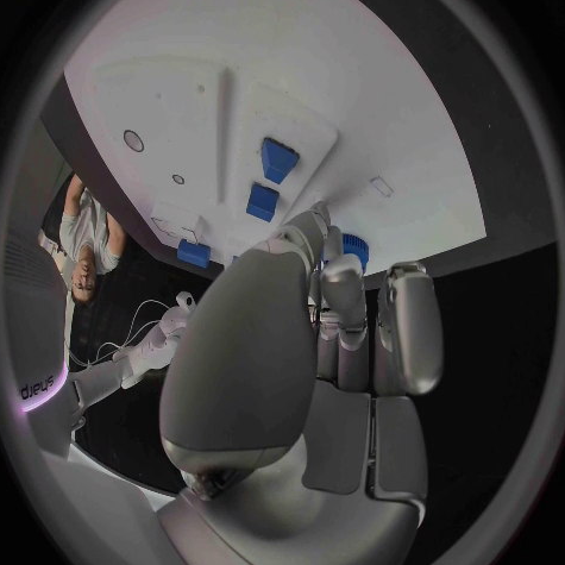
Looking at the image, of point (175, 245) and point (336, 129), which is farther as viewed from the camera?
point (175, 245)

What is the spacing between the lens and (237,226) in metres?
0.196

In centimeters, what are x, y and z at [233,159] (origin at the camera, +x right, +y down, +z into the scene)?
(-3.9, -7.8, 10.9)

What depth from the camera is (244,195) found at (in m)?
0.131

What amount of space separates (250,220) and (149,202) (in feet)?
0.517

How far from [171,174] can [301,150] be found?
0.392ft

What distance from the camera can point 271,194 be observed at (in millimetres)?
118

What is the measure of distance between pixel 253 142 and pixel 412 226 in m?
0.146

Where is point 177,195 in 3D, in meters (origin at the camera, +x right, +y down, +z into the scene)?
(-0.117, -0.078, 0.147)

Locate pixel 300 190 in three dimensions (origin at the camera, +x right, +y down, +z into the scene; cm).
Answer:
(1.3, -5.6, 11.4)

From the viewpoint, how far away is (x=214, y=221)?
0.198 meters

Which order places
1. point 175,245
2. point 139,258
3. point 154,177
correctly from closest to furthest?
point 154,177
point 175,245
point 139,258

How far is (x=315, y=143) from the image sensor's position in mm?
78

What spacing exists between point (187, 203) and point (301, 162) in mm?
149

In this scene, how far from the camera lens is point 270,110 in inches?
2.60

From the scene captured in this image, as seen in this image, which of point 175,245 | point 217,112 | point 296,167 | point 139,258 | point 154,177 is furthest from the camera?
point 139,258

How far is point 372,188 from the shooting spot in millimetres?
102

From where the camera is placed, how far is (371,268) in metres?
0.209

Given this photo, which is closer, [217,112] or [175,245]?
[217,112]

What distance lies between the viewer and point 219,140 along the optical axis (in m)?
0.089

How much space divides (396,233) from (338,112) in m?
0.113

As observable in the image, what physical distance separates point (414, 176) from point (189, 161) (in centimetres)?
16.8
